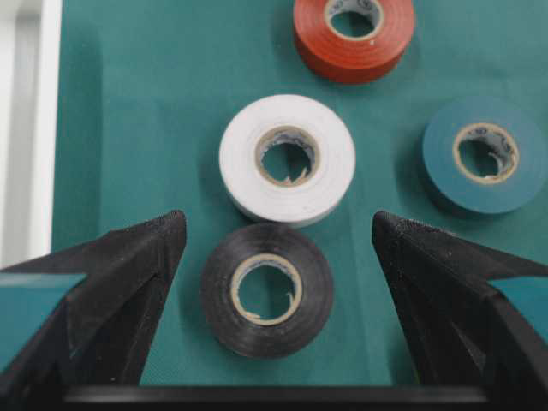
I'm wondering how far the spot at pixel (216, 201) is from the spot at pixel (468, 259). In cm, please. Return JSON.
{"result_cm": 21.6}
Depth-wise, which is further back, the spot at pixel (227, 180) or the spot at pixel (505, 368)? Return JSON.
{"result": "spot at pixel (227, 180)"}
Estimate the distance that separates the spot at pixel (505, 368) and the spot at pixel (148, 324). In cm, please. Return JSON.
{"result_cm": 8.6}
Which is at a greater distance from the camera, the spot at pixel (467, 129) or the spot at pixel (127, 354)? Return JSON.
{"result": "spot at pixel (467, 129)"}
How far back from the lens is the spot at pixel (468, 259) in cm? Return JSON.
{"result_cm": 11.3}
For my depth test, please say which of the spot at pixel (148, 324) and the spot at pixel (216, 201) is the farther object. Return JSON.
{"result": "spot at pixel (216, 201)"}
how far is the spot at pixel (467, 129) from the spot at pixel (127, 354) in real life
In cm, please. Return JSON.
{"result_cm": 25.0}
